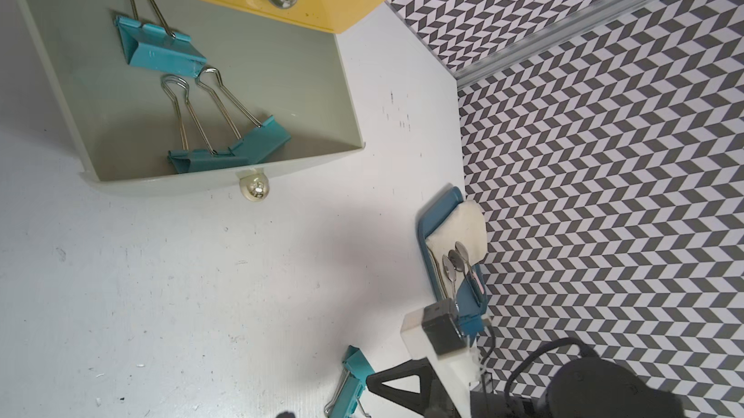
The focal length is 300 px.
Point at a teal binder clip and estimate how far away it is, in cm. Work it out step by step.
Position in the image: (161, 49)
Opposite edges: (126, 58), (167, 23)
Span in the image = sqrt((167 - 126)**2 + (58 - 23)**2) = 54 px
Actual span ~ 4.4 cm
Depth = focal length * actual span / span in the image = 300 * 4.4 / 54 = 24.4 cm
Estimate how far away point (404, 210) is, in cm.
54.2
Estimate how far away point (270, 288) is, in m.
0.319
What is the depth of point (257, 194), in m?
0.246
